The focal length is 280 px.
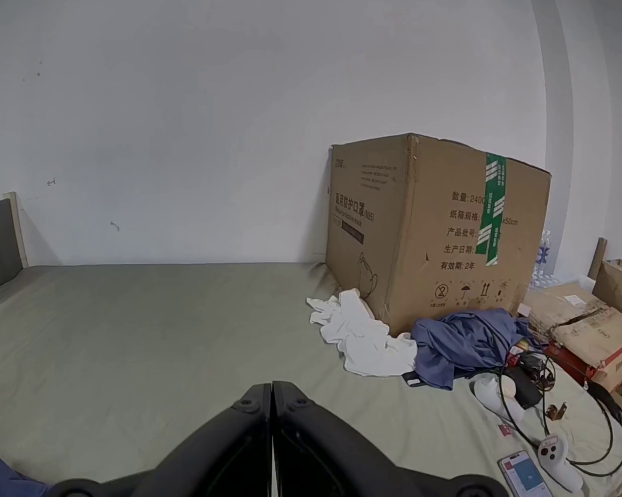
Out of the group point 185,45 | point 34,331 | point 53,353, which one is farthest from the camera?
point 185,45

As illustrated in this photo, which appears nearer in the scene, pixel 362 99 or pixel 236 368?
pixel 236 368

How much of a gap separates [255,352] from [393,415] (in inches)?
12.92

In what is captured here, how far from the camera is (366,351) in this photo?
583mm

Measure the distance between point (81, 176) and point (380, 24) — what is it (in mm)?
1475

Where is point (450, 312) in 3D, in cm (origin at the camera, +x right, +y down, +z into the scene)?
(37.8, 16.5, 68.9)

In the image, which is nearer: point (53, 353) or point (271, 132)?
point (53, 353)

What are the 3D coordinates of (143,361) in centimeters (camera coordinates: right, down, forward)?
(-36.3, 24.8, 51.1)

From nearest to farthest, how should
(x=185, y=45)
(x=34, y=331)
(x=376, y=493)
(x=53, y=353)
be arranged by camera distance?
(x=376, y=493), (x=53, y=353), (x=34, y=331), (x=185, y=45)

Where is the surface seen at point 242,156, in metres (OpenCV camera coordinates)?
(-0.263, -0.369, 1.058)

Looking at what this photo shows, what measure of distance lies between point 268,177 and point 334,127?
345 mm

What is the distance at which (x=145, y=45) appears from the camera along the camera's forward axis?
0.82 meters

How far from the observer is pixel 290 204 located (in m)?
1.16

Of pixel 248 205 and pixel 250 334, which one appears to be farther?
pixel 248 205

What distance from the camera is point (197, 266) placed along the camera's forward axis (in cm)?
108.5

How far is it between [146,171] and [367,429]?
1149 millimetres

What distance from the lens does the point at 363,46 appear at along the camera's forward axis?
3.289 feet

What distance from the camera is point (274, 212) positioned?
1.15 m

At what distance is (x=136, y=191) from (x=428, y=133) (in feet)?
4.27

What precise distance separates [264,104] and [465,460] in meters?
1.22

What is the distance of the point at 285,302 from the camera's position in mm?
846

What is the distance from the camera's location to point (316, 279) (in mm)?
1043

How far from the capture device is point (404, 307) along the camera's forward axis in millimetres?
658
